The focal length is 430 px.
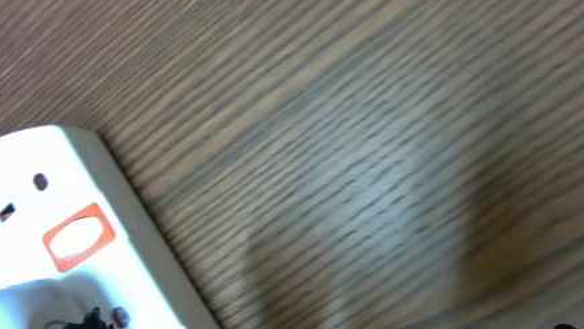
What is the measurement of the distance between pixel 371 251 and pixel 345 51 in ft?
0.220

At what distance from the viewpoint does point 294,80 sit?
0.498ft

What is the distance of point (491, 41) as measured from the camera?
5.13 inches

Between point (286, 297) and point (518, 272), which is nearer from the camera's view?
point (518, 272)

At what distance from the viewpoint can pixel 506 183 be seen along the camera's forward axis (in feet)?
0.414

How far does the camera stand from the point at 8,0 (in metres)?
0.199

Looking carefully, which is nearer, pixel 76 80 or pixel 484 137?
pixel 484 137

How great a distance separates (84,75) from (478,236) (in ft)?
0.527

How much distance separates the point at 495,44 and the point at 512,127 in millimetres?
26

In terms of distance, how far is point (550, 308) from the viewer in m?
0.119

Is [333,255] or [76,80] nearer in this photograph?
[333,255]

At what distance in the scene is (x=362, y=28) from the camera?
14.5cm

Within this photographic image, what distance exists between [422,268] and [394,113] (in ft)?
0.166

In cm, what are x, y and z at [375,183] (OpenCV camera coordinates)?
(2.8, 0.6, 14.0)

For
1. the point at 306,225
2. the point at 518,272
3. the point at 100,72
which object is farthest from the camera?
the point at 100,72

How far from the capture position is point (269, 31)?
15.6 cm

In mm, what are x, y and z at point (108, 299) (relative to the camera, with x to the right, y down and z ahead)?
(-58, 43, 143)

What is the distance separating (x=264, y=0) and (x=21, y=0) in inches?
4.33

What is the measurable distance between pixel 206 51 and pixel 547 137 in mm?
120

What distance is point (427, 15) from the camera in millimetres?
138

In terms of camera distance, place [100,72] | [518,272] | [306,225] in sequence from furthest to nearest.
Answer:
[100,72]
[306,225]
[518,272]

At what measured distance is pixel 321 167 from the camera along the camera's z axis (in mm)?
146

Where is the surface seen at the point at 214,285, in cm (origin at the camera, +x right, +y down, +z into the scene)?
(-2.7, 4.4, 15.7)
